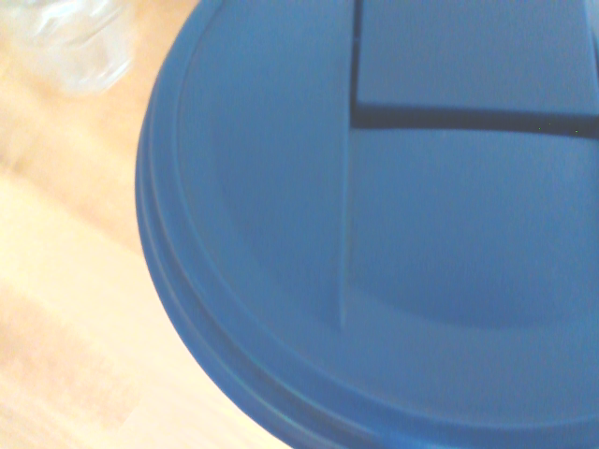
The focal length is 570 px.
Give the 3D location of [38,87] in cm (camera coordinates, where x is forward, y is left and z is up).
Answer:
(36.1, 16.4, 8.8)

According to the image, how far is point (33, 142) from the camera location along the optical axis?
35.8 cm

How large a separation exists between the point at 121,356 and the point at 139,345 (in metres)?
0.013

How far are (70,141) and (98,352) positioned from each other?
0.437 ft

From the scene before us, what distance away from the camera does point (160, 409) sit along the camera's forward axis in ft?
1.138

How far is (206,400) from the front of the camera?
1.157 ft

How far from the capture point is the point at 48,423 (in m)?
0.334

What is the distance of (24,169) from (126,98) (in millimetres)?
77

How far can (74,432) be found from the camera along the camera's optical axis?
33.6cm

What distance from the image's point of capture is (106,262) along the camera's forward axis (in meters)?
0.353

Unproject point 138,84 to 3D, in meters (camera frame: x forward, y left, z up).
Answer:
(0.374, 0.105, 0.093)

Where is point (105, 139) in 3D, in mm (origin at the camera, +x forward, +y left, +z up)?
(366, 124, 55)

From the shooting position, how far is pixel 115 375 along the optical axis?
0.344 m

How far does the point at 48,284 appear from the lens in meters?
0.346

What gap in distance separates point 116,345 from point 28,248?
8.0 centimetres

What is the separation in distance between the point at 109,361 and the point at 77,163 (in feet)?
0.411

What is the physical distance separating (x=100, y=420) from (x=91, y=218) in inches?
4.80

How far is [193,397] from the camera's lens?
13.84 inches
